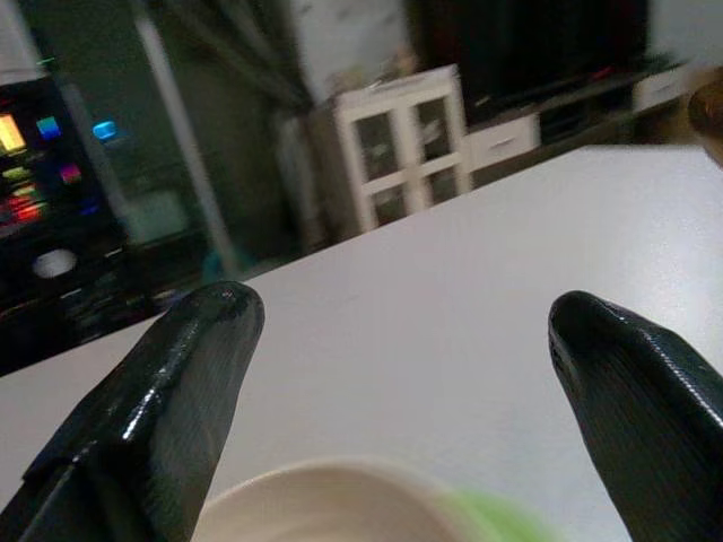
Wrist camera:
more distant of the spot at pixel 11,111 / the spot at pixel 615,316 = the spot at pixel 11,111
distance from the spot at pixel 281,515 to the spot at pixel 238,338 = 152 millimetres
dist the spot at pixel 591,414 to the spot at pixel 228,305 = 70 millimetres
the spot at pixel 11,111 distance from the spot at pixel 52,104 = 73 millimetres
